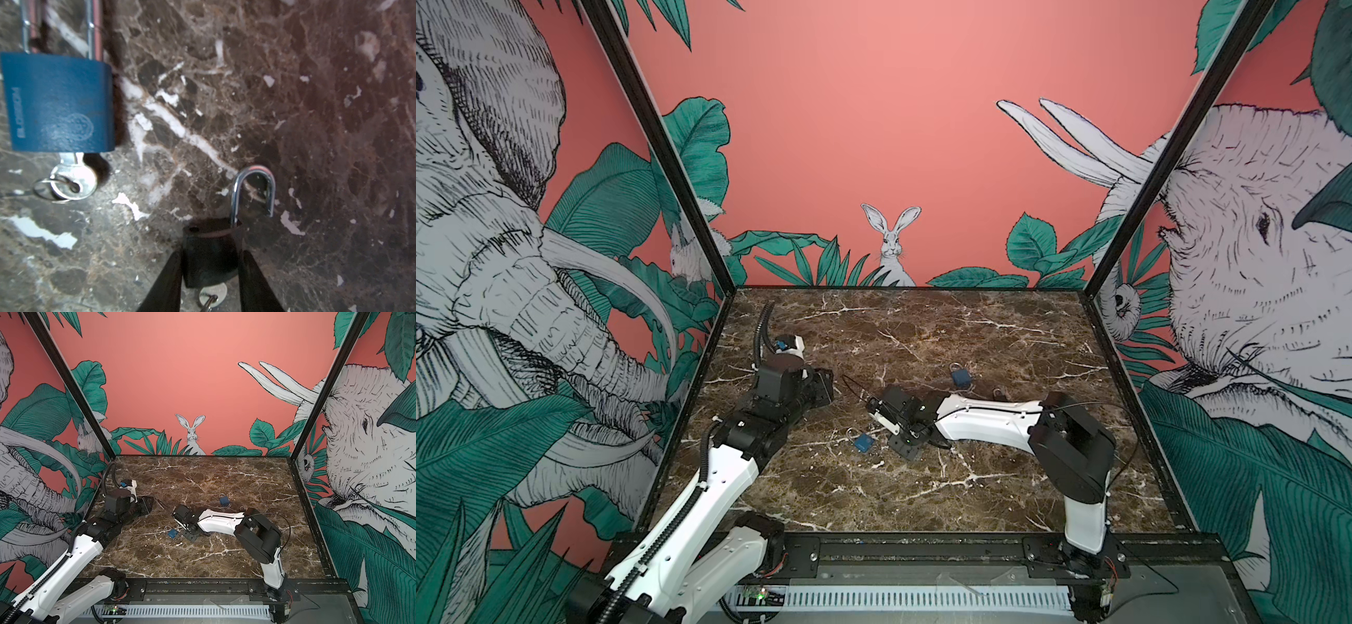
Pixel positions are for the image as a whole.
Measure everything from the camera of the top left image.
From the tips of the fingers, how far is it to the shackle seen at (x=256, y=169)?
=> 53 mm away.
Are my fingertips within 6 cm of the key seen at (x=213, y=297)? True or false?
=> True
